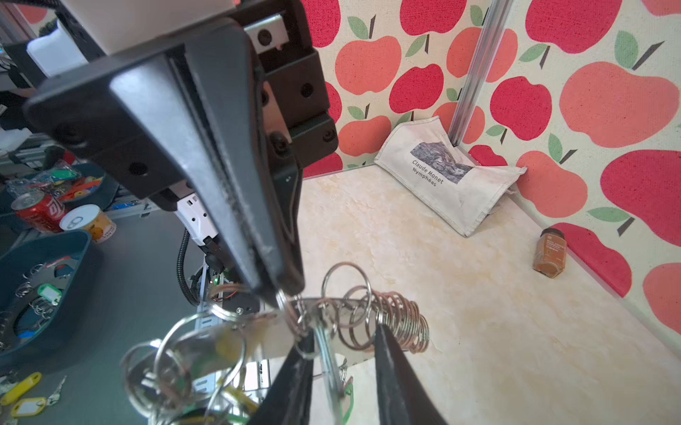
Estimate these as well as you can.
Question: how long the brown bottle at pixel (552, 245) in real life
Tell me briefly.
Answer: Around 4.3 in long.

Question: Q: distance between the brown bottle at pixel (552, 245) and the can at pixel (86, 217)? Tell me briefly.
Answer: Approximately 42.6 in.

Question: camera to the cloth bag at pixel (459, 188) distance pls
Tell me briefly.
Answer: Around 24.1 in.

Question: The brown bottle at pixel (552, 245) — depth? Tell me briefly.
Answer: Somewhere near 21.0 in.

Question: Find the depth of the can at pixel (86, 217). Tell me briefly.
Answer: I'd estimate 22.4 in.

